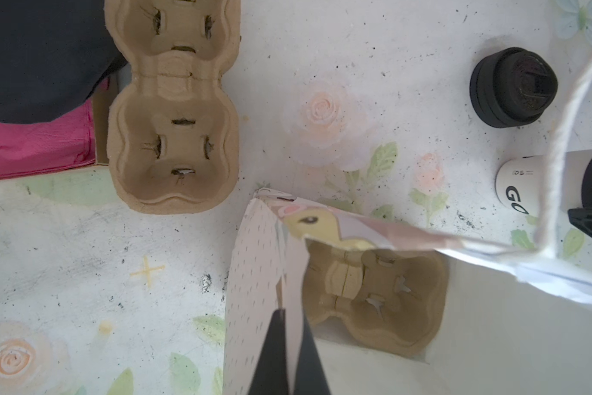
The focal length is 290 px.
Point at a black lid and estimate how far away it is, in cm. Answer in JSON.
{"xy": [513, 83], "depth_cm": 33.4}
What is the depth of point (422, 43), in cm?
35.7
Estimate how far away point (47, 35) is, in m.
0.241
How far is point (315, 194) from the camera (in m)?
0.329
